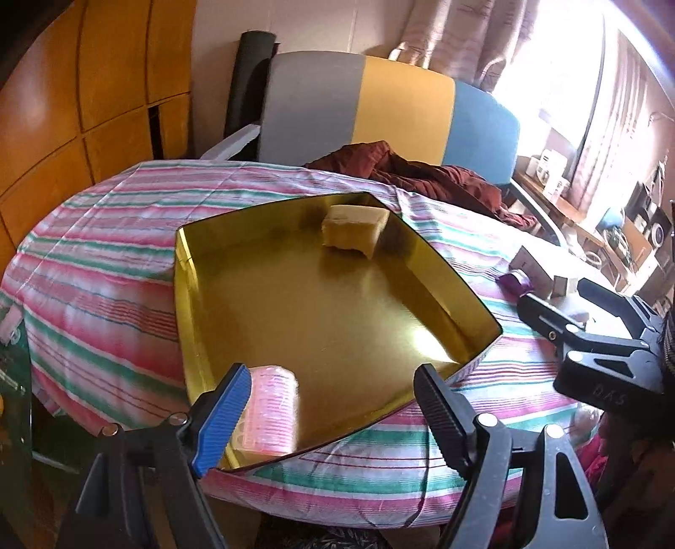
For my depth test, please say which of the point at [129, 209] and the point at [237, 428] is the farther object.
the point at [129, 209]
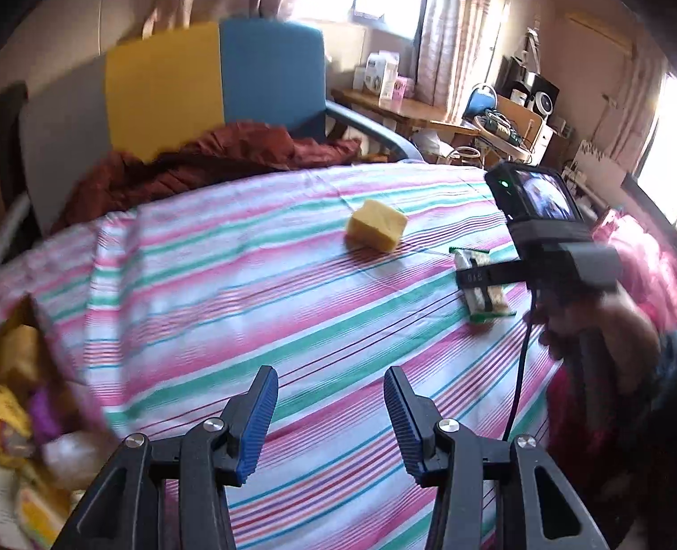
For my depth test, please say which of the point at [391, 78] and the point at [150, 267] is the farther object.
the point at [391, 78]
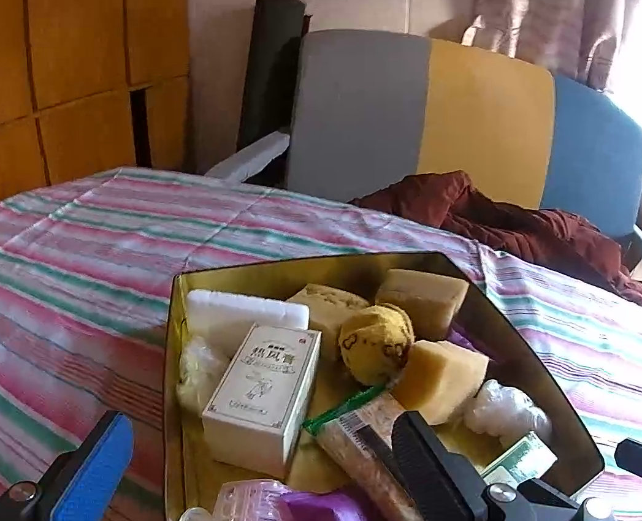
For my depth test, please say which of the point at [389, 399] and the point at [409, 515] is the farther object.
the point at [389, 399]
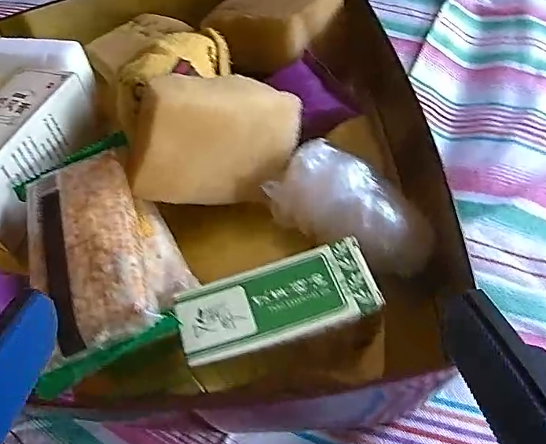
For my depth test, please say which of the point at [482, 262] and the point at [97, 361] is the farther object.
the point at [482, 262]
